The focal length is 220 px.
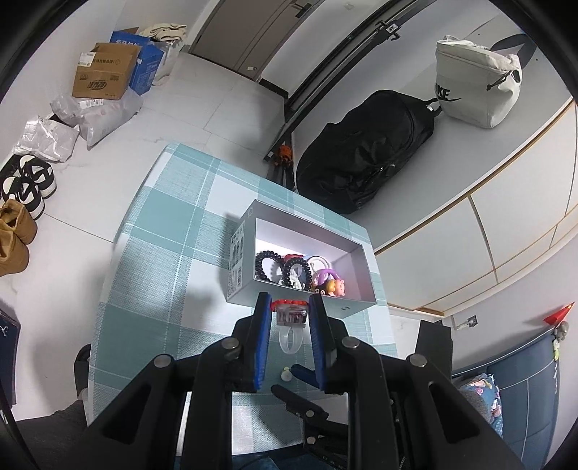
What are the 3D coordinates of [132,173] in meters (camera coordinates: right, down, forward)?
(-0.584, -0.274, 0.649)

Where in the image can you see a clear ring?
[290, 331]

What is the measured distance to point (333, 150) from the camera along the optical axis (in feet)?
1.854

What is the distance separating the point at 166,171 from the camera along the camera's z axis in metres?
0.249

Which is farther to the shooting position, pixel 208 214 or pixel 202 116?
pixel 202 116

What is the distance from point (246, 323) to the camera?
93mm

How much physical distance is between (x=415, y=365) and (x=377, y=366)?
0.049 feet

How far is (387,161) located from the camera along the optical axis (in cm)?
47.8

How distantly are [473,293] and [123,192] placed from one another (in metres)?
1.925

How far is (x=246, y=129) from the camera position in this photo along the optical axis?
124.4 centimetres

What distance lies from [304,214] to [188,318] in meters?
0.265

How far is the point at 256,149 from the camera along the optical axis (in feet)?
3.903

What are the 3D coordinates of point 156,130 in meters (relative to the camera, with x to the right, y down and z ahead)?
(-0.618, -0.545, 0.805)

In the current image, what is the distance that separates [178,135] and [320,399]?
1122 mm

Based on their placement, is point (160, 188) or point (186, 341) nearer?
point (186, 341)

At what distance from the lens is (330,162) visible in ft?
1.864

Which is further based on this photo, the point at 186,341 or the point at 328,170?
the point at 328,170

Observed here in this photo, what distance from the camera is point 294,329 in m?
0.115
